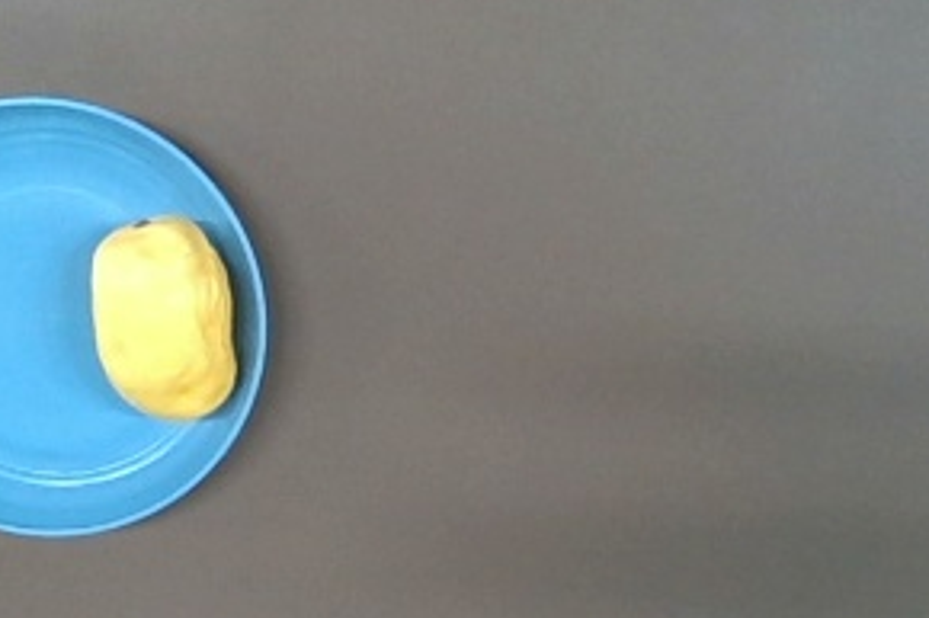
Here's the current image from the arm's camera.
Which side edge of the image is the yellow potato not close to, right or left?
right
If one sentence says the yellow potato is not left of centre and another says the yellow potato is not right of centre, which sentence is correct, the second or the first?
the second
